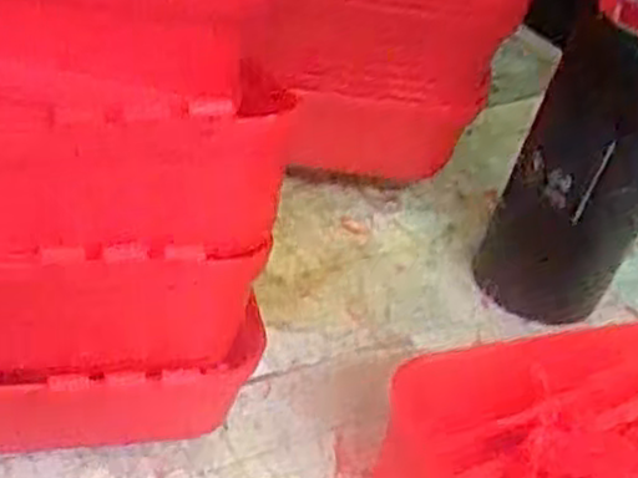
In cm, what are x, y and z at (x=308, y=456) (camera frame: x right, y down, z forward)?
(-0.7, 11.5, 48.4)

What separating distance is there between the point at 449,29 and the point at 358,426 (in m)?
0.240

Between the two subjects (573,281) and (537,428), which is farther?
(573,281)

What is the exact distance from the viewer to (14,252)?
1.147ft

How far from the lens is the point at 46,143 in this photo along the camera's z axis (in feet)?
1.111

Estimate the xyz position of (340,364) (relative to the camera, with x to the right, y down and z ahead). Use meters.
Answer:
(0.011, 0.074, 0.545)

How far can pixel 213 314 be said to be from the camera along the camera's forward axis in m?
0.394

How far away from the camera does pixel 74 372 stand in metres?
0.385

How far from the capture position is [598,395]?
0.480 m

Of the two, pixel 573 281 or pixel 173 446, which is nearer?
pixel 173 446

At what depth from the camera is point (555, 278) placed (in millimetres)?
600

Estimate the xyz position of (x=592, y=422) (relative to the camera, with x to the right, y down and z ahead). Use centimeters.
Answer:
(13.1, 9.1, 47.9)

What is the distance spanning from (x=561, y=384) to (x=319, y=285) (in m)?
0.174

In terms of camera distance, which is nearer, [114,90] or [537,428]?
[114,90]

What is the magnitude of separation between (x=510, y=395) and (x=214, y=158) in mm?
203

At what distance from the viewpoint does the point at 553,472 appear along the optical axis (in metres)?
0.472

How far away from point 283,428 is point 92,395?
0.131 metres

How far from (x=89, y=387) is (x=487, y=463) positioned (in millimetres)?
203

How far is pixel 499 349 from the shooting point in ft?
1.525

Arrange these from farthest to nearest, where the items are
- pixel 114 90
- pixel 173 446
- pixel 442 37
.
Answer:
1. pixel 442 37
2. pixel 173 446
3. pixel 114 90

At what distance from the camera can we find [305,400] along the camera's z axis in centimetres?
51.5

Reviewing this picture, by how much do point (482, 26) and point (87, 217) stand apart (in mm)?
307

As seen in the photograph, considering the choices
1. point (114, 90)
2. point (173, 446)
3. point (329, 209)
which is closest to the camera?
point (114, 90)
